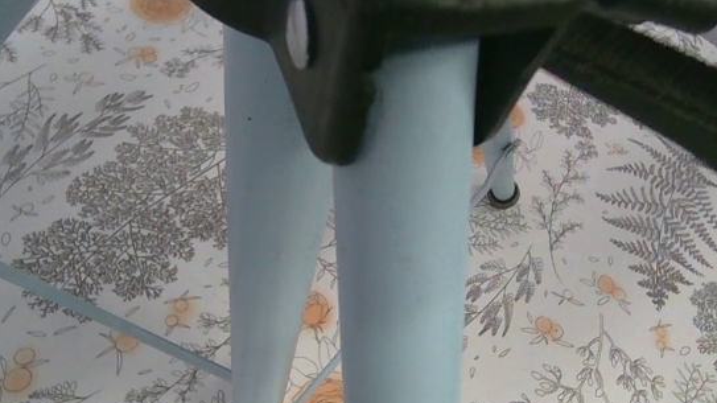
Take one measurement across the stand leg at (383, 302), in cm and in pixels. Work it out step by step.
True size ≈ 1.4 cm
Edges: (341, 300), (462, 306)
Apparent size = √((462 - 341)² + (306 - 300)²) = 121 px
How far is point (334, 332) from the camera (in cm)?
30.2
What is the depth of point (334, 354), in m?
0.297
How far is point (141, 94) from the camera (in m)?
0.351
